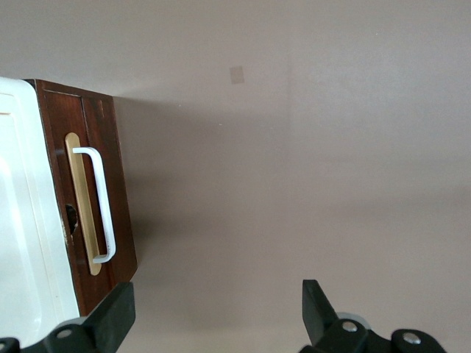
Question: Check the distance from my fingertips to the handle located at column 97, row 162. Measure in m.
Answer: 0.302 m

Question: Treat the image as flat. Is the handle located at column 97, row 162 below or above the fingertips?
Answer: above

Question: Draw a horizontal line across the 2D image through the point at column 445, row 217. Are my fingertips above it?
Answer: no

